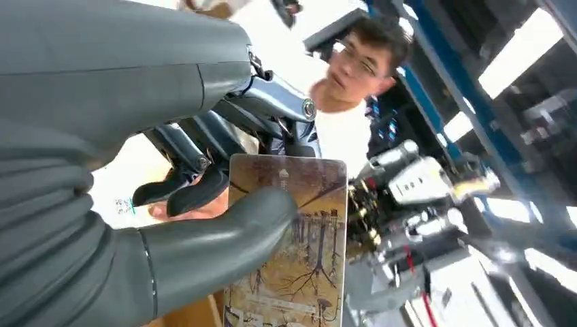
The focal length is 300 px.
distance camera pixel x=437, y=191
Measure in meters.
Roughly 1.937 meters

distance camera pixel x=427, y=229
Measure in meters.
Roughly 1.984 meters

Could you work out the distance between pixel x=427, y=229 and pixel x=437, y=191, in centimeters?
Roughly 26.9 centimeters

